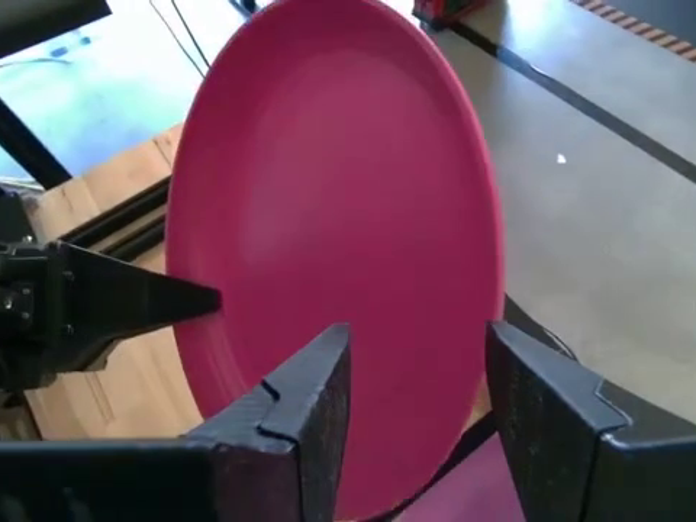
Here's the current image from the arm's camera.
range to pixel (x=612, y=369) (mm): 1278
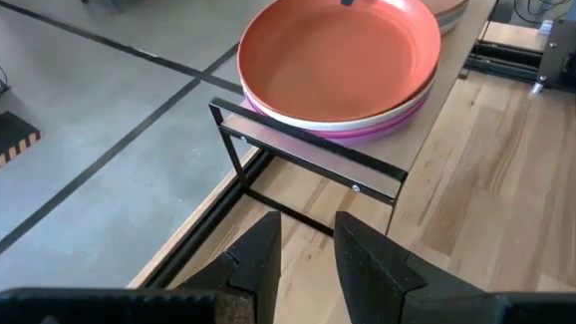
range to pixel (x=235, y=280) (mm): 61
